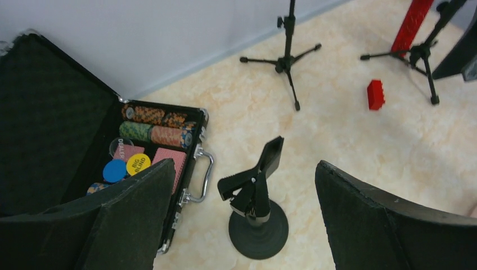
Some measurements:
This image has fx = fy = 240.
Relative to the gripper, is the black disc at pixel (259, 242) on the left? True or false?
False
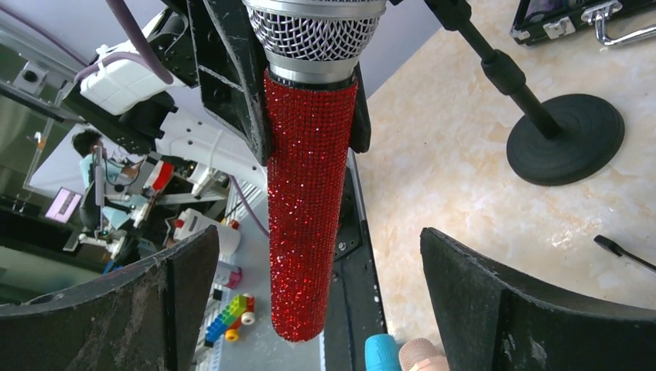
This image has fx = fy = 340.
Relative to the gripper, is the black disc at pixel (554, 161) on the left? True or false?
False
